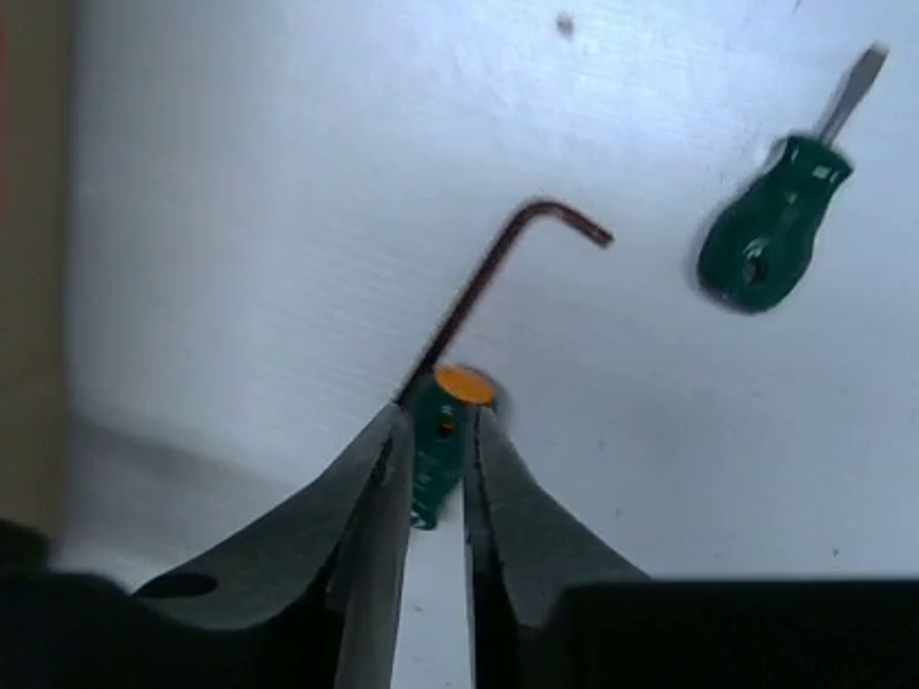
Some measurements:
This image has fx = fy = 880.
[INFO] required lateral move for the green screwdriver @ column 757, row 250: Right
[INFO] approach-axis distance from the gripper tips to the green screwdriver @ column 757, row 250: 12 centimetres
